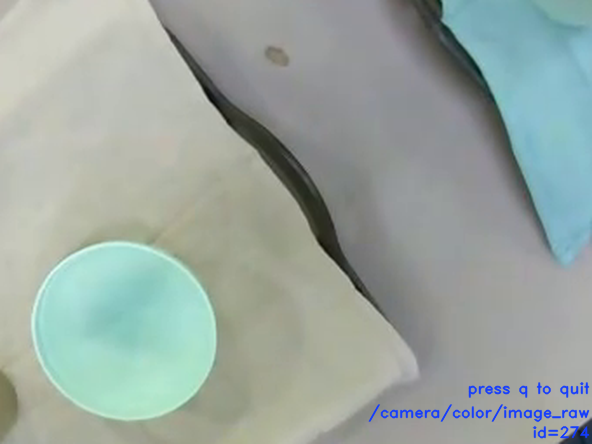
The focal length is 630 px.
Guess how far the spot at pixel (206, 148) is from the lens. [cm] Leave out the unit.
39.1
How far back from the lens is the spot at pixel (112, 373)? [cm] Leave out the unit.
36.7
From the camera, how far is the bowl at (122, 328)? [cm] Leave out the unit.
36.6
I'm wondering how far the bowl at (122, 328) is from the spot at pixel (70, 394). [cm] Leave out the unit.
5.6
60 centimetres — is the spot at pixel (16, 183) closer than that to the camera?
Yep
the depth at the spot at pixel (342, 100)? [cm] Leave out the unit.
40.0
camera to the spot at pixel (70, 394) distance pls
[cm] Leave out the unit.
36.5
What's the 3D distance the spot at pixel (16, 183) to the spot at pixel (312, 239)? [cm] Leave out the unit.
19.6
